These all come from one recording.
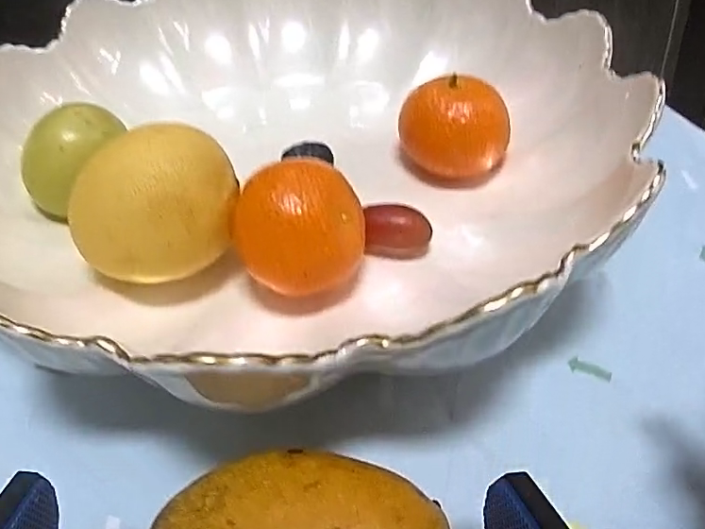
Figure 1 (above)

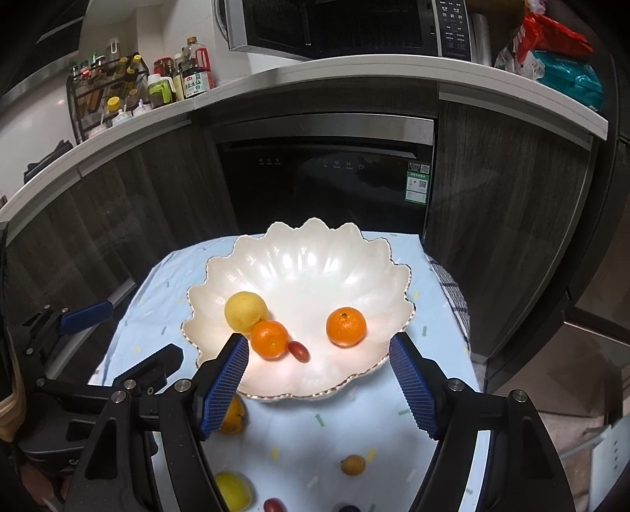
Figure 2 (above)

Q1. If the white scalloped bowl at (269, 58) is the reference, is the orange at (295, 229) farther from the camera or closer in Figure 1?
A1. closer

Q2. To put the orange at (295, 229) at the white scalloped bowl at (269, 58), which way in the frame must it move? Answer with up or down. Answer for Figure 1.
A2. up

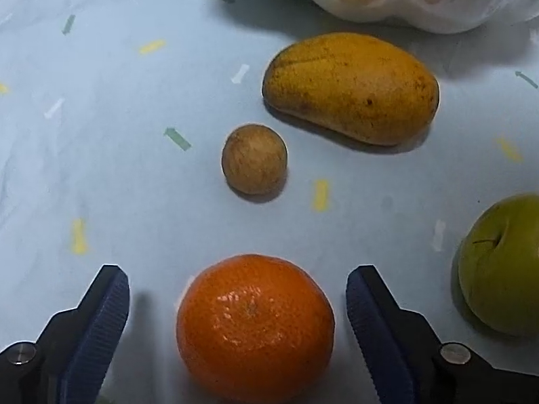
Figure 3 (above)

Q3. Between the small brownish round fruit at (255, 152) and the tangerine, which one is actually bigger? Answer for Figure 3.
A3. tangerine

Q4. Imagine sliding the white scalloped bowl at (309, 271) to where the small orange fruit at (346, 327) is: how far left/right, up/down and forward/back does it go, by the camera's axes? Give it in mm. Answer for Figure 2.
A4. right 45, down 64, back 114

